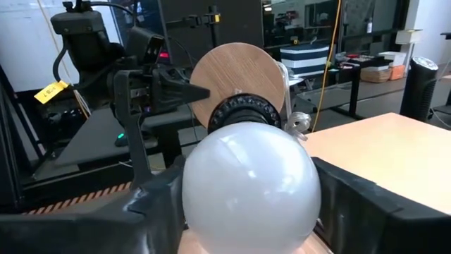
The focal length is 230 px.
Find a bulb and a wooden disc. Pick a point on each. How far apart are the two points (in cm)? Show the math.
Bulb: pixel (252, 194), depth ≈ 7.9 cm
Wooden disc: pixel (237, 70), depth ≈ 32.3 cm
Gap in the image plane ≈ 10.5 cm
Depth gap = 32.3 − 7.9 = 24.4 cm
Total distance = √(gap in the image plane² + depth gap²) = √(10.5² + 24.4²) = 26.6 cm
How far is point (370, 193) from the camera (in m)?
0.068
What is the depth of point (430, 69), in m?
1.272
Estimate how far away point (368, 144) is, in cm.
95.2
